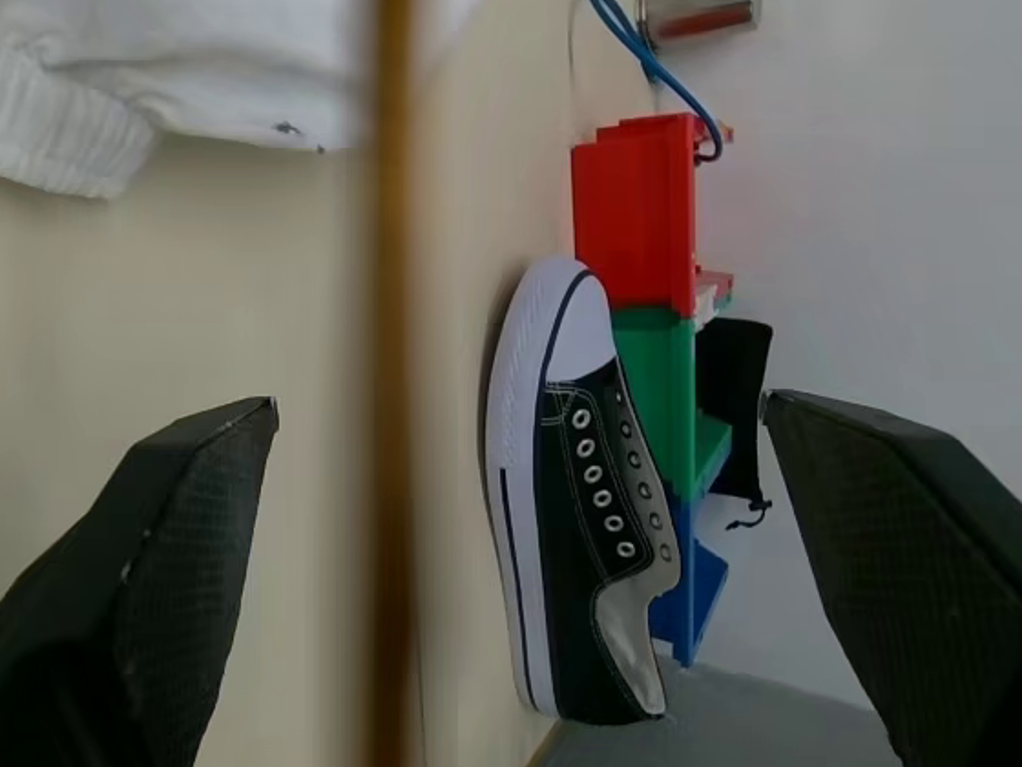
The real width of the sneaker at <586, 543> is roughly 9.5 cm.
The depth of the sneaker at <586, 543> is 38.9 cm.
